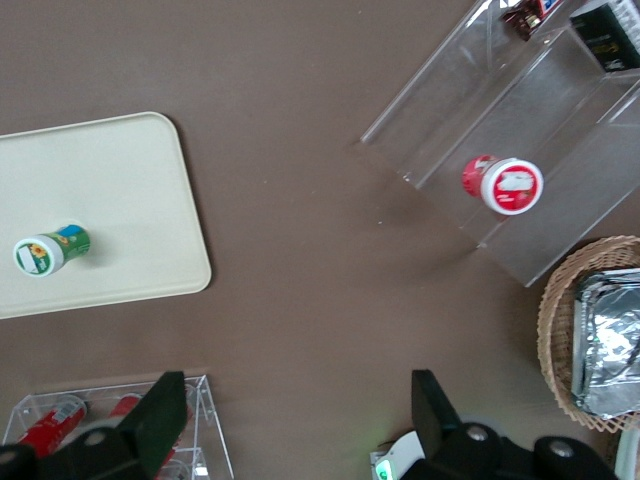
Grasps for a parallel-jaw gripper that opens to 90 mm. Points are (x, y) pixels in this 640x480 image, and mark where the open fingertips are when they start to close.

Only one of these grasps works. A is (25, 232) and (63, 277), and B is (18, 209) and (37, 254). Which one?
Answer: A

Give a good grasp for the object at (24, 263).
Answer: [[35, 226], [66, 274]]

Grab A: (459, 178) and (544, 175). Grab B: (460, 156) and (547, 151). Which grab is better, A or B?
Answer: A

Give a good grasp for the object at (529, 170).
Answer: [[486, 217], [516, 149]]

